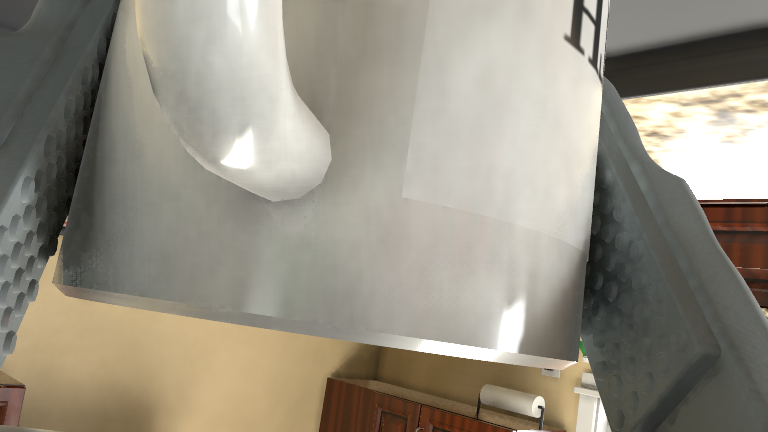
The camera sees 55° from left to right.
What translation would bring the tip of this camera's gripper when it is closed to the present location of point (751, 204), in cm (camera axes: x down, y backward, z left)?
(0.1, -172.2, -94.4)

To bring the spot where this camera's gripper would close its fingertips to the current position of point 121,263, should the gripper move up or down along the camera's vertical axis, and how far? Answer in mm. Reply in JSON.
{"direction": "down", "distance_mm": 36}

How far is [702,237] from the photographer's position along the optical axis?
0.349ft

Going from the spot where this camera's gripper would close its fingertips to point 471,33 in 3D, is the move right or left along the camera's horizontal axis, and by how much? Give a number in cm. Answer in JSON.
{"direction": "right", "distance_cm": 1.7}

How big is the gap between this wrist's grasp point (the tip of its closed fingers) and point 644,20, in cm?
15.0

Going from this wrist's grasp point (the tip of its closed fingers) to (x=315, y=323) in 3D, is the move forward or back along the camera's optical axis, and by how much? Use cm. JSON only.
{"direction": "back", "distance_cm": 6.5}

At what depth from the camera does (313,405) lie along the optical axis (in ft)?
10.972

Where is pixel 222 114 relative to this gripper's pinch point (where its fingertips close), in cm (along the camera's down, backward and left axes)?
(2.3, 8.7, 0.5)

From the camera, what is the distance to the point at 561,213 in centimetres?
9.4

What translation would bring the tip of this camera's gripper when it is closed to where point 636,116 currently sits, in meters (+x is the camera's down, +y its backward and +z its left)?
(-0.019, -0.225, -0.134)

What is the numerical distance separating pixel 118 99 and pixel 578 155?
61 millimetres

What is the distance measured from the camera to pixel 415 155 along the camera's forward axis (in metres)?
0.082

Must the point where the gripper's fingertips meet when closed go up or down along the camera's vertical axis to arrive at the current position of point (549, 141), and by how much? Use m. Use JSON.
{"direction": "down", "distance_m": 0.021}

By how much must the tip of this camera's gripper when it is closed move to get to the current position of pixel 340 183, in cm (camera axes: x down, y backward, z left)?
(2.7, 6.2, -0.2)

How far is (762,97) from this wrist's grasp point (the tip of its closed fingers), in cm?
24.4

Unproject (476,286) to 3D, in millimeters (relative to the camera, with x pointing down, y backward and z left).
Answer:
(8, -84, -11)

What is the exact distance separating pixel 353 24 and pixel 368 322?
0.034 meters

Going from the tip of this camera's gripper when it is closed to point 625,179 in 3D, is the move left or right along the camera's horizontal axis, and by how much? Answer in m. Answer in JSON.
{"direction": "right", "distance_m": 0.044}

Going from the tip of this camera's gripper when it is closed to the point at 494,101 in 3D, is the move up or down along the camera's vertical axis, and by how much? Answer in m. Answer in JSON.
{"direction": "down", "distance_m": 0.017}

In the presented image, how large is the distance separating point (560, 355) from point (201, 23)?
0.211 feet
